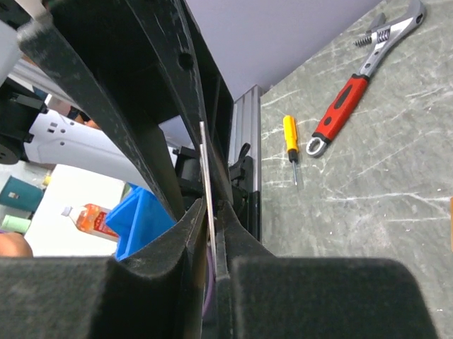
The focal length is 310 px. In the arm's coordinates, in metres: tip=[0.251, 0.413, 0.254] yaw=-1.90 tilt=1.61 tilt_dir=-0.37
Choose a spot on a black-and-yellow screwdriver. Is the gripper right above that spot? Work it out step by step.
Black-and-yellow screwdriver: at (289, 120)
Spot straight below the gripper: (427, 315)
Offset right in the image ≈ -0.077 m
Offset up in the image ≈ 0.329 m
Image right, in the arm's axes = (cos(yaw), sin(yaw)) = (cos(-1.90), sin(-1.90)) = (-0.323, -0.946)
Image up, in the arm's axes = (-sin(yaw), cos(yaw)) = (0.946, -0.323)
Move = offset right × image right + offset up × image up = -0.077 × (-0.323, -0.946) + 0.329 × (0.946, -0.323) = (0.336, -0.033) m
New position = tip + move = (0.251, 0.413) + (0.336, -0.033) = (0.587, 0.380) m
Distance to move = √(0.336² + (-0.033)²) = 0.338 m
Lined up (within 0.02 m)? 0.338 ≥ 0.02, so no
